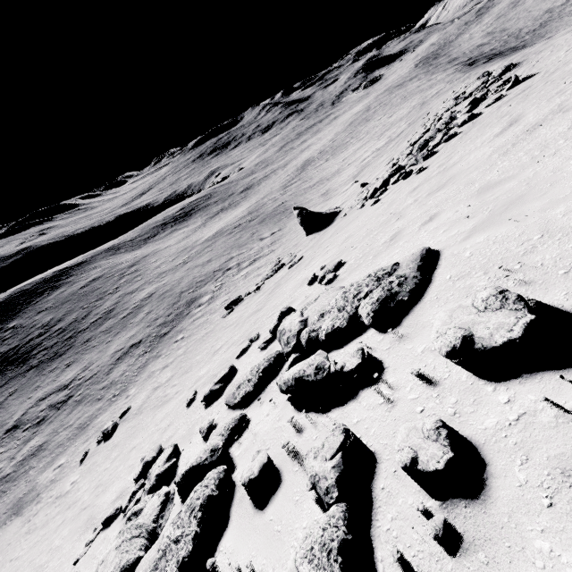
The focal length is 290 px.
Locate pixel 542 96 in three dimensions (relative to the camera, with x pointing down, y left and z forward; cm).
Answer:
(-603, -813, 909)

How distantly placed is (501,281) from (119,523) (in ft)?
30.0

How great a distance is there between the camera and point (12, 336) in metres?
37.8

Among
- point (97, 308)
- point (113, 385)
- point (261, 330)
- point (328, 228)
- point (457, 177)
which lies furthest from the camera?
point (97, 308)

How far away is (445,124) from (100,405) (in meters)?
27.2

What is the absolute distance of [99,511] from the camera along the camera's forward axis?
827 centimetres

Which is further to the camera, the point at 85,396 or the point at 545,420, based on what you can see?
the point at 85,396

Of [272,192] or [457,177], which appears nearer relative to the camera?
[457,177]

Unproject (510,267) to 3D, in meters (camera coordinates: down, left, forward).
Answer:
(-0.24, -2.92, 3.71)

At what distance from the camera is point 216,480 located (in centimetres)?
434

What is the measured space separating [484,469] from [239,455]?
3.97 m

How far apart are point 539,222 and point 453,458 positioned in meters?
3.73

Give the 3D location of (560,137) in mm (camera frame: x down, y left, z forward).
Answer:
(-3043, -5619, 5848)

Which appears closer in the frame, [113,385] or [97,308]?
[113,385]

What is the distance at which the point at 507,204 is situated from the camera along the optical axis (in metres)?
5.13

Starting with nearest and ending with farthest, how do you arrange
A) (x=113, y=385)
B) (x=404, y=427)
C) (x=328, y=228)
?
(x=404, y=427) < (x=328, y=228) < (x=113, y=385)

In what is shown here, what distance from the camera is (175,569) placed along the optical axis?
342 cm

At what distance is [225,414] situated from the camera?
22.6 ft

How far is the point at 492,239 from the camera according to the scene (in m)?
4.54

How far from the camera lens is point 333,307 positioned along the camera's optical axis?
5980 millimetres

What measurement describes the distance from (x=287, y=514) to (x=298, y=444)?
0.90 metres

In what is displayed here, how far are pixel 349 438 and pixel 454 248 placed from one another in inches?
149

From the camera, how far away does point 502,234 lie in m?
4.45
